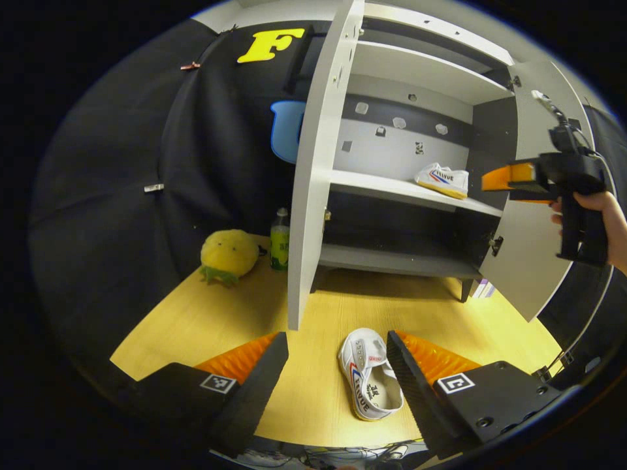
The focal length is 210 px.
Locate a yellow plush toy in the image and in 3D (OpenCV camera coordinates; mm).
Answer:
(228, 254), at (-232, 59, 536)

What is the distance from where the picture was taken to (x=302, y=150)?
17.7cm

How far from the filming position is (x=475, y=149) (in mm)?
482

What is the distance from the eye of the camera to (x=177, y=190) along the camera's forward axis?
2.476ft

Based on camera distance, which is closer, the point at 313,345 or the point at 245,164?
the point at 313,345

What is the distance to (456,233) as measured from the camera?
23.32 inches

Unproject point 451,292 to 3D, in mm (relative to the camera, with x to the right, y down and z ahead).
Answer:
(426, 206, 525)

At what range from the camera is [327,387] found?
0.269m

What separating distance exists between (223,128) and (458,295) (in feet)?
3.628

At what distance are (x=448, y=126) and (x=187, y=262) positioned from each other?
4.163 feet

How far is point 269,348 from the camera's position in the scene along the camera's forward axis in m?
0.118

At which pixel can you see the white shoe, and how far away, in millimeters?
(443, 179), 420 millimeters

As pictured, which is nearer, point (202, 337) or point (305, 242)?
point (305, 242)

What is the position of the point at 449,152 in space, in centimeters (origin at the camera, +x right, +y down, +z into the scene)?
(45.3, -32.5, 54.5)

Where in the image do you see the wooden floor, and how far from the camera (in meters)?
[213,320], 0.393 meters

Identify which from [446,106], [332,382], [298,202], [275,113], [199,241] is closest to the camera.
[298,202]

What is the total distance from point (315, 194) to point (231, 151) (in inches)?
26.78

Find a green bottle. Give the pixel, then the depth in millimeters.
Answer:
[279, 240], 563 millimeters

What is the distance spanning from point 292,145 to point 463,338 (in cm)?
85.9

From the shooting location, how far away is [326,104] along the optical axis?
0.548ft

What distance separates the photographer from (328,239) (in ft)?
1.883
